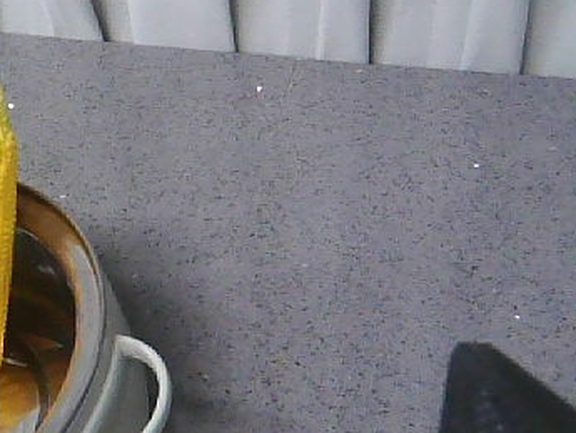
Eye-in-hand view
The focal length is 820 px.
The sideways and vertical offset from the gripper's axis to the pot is 0.067m to the left and 0.162m down.
